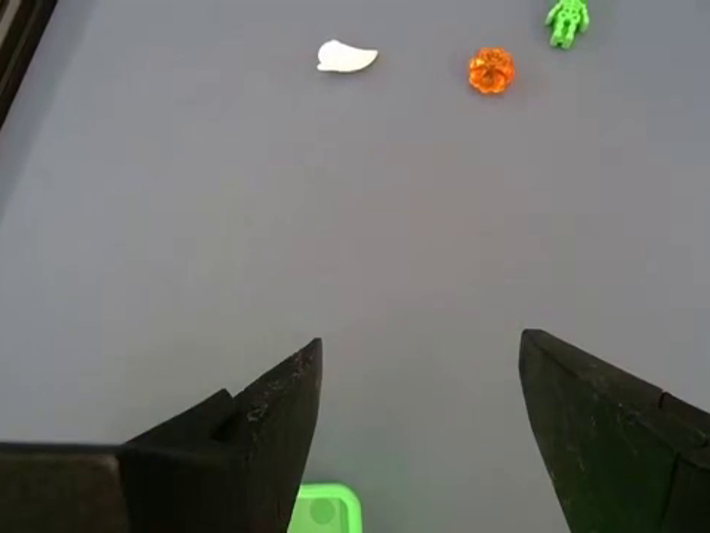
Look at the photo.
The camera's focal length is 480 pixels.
What is the distance between the camera and pixel (398, 353)? [mm] Digits only.
232

For this image, determine the depth of pixel (25, 82). [mm] Digits only.
292

Checking: how far is pixel (509, 234) from my camera right now? [mm] Digits only.
237

